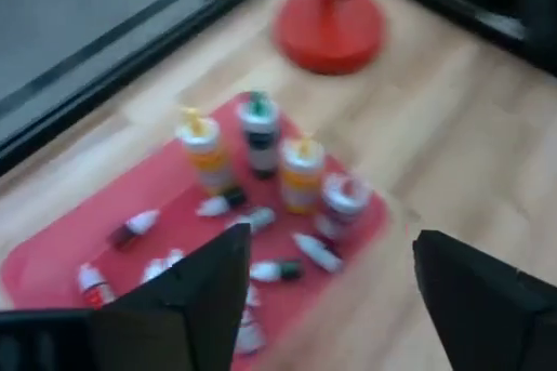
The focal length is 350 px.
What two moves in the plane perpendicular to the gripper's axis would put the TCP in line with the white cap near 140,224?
16.4 centimetres to the left and 9.5 centimetres down
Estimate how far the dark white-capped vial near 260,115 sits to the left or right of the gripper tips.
4.7 centimetres to the left
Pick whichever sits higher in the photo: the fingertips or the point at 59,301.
the fingertips
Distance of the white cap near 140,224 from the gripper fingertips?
27.1 centimetres
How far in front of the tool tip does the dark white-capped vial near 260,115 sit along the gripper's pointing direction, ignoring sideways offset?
19.0 centimetres
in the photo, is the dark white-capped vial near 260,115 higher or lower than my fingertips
higher
